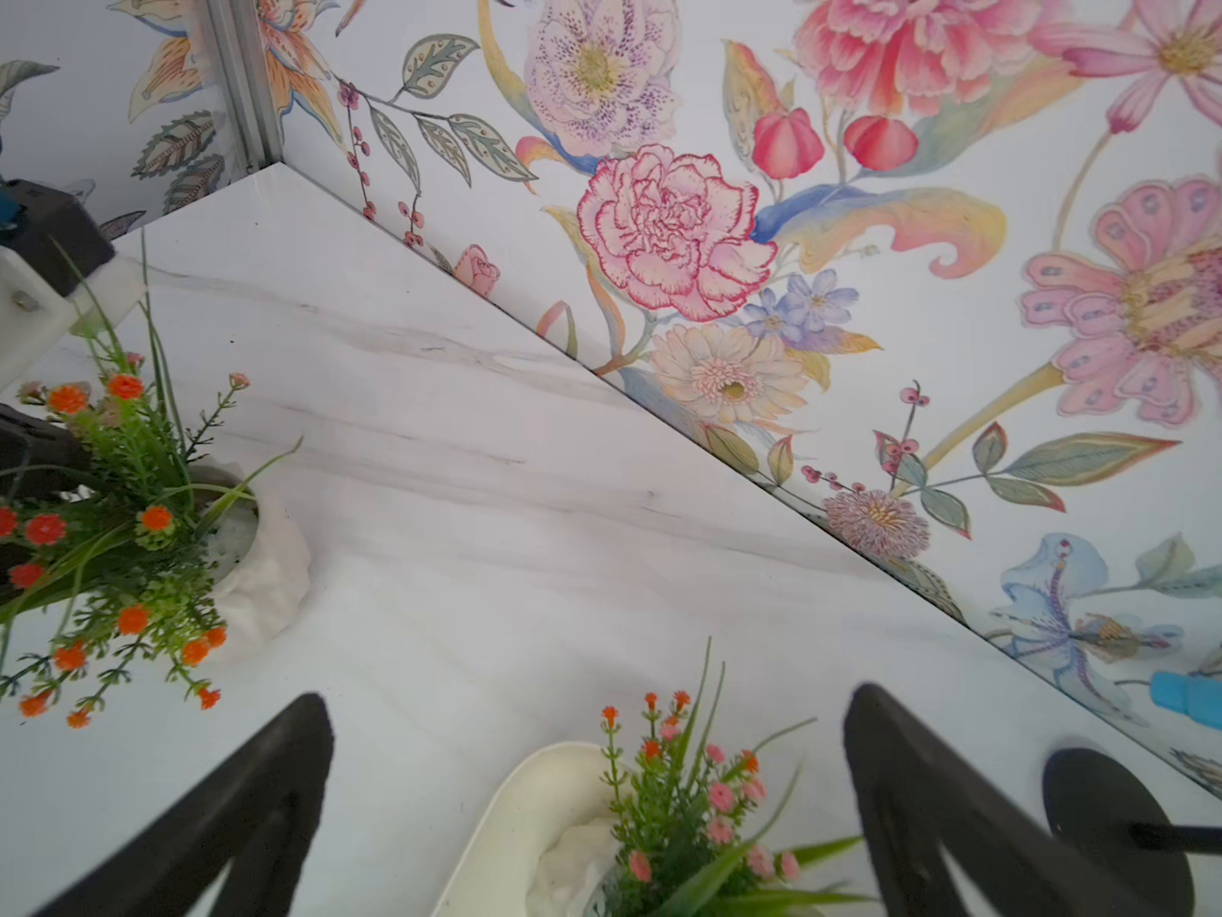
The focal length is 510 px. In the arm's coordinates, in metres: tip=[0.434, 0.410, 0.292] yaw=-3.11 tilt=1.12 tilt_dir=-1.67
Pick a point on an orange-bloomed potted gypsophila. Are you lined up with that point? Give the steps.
Orange-bloomed potted gypsophila: at (125, 516)
Where the gripper would land if it went straight down: (461, 809)
Gap right in the picture ≈ -0.160 m
Gap up in the picture ≈ 0.082 m
Picture right, in the arm's axes = (cos(yaw), sin(yaw)) = (cos(-3.11), sin(-3.11)) = (-1.000, -0.032)
Picture up, in the arm's axes = (-sin(yaw), cos(yaw)) = (0.032, -1.000)
Move = gap right * picture right + gap up * picture up = -0.160 * (-1.000, -0.032) + 0.082 * (0.032, -1.000) = (0.163, -0.077) m
Goal = tip + move = (0.434, 0.410) + (0.163, -0.077) = (0.597, 0.333) m
Length of the move = sqrt(0.163^2 + (-0.077)^2) = 0.180 m
Lined up (within 0.02 m)? 0.180 >= 0.02, so no
